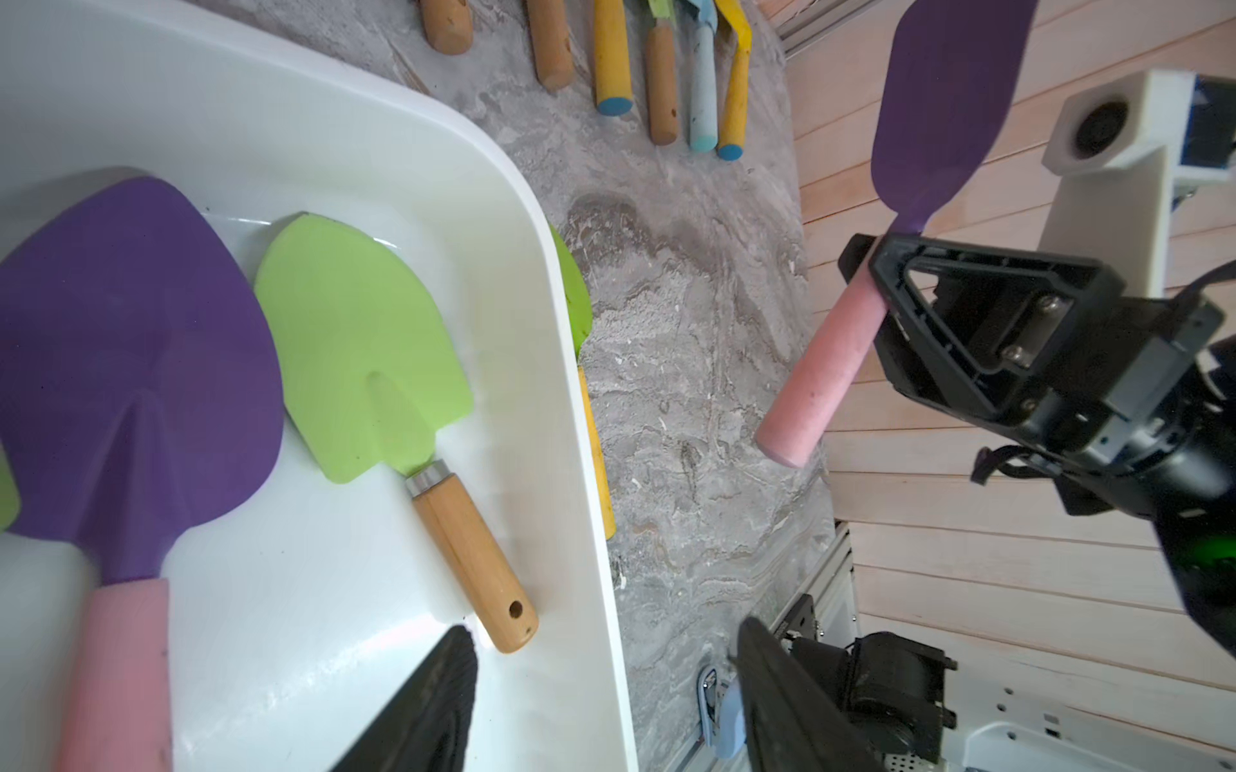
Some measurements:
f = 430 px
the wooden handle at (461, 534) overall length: 79mm
